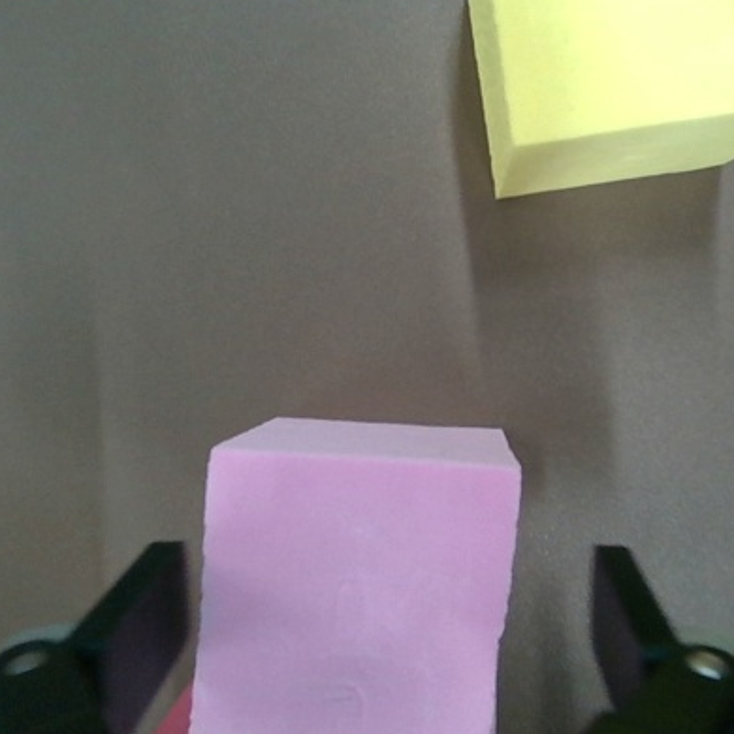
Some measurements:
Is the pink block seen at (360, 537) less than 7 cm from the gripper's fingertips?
yes
